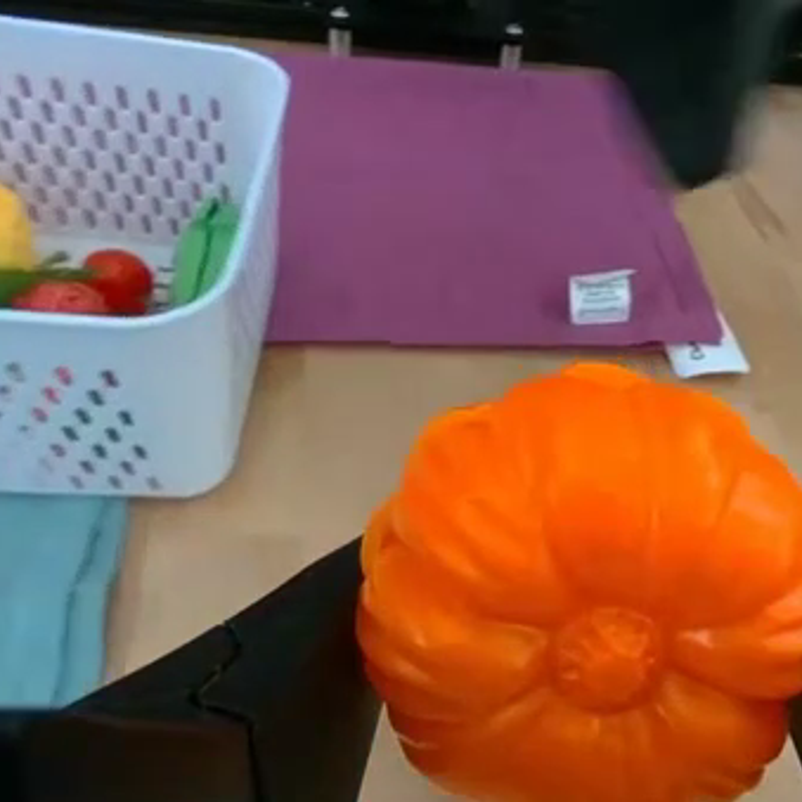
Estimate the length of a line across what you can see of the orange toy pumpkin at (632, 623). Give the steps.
Physical size ≈ 4.8 cm
Edges: (398, 491), (784, 708)
Size in pixels = √((784 − 398)² + (708 − 491)²) = 443 px
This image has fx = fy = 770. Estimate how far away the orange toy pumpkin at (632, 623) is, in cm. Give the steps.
Distance from the camera = focal length × physical size / size in pixels = 770 × 4.8 / 443 = 8.3 cm
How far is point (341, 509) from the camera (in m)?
0.254
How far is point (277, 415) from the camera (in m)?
0.275
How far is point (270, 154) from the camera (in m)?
0.231
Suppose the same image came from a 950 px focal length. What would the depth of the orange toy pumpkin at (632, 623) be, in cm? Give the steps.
Distance from the camera = focal length × physical size / size in pixels = 950 × 4.8 / 443 = 10.3 cm
